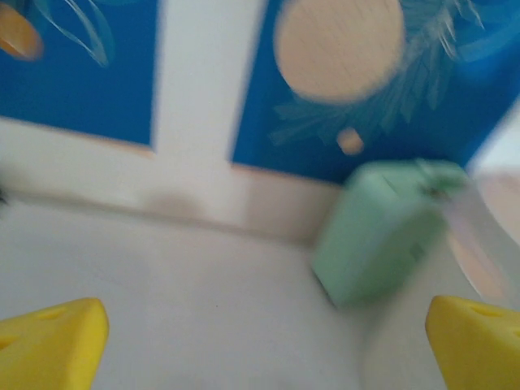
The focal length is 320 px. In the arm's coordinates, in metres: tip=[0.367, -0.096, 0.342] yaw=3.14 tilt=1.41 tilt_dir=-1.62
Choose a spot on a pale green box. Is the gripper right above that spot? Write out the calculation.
Pale green box: pixel (382, 236)
Going straight down, the gripper lands: below the image
Gap right in the image ≈ 0.199 m
Gap up in the image ≈ 0.249 m
Image right, in the arm's axes = (cos(yaw), sin(yaw)) = (cos(3.14), sin(3.14)) = (-1.000, 0.002)
Image up, in the arm's axes = (-sin(yaw), cos(yaw)) = (-0.002, -1.000)
Move = gap right · image right + gap up · image up = 0.199 · (-1.000, 0.002) + 0.249 · (-0.002, -1.000) = (-0.199, -0.249) m
Goal = tip + move = (0.367, -0.096) + (-0.199, -0.249) = (0.168, -0.345) m
Distance to move = √((-0.199)² + (-0.249)²) = 0.319 m
Lined up (within 0.02 m)? 0.319 ≥ 0.02, so no
